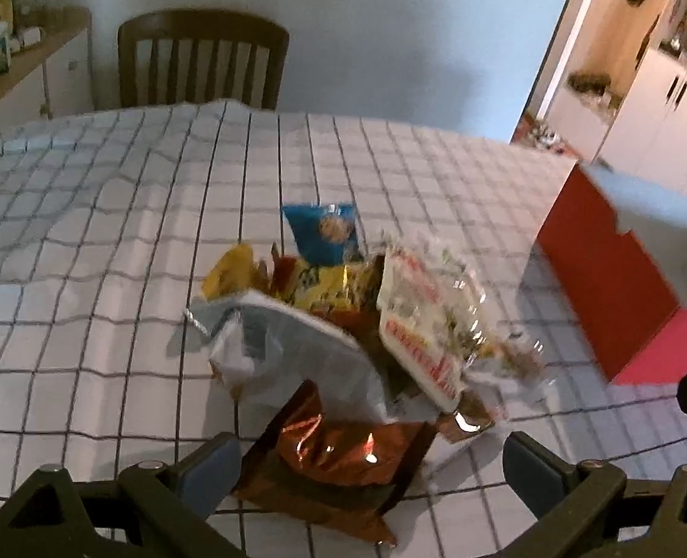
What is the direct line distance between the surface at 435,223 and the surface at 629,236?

Approximately 19.8 cm

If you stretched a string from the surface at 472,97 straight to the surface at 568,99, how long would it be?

Approximately 184.2 cm

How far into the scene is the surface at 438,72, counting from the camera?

Approximately 120.2 cm

